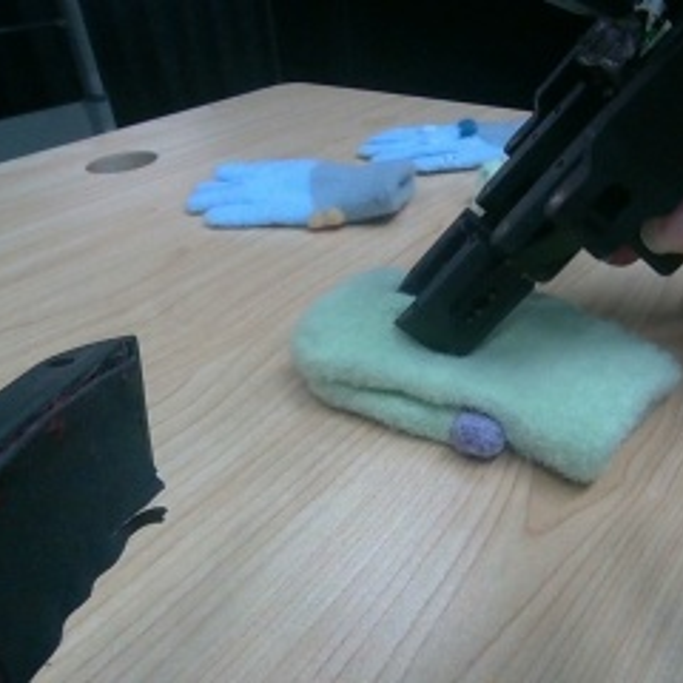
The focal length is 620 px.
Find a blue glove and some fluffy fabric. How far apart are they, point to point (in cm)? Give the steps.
Blue glove: pixel (305, 192), depth ≈ 33.7 cm
Fluffy fabric: pixel (562, 377), depth ≈ 17.9 cm
Difference across the image ≈ 13.3 cm
Depth difference = 33.7 - 17.9 = 15.8 cm
Straight-line distance = sqrt(difference across the image^2 + depth difference^2) = sqrt(13.3^2 + 15.8^2) = 20.7 cm
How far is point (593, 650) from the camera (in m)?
0.132
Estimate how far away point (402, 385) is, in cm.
18.3
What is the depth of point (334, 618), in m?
0.141
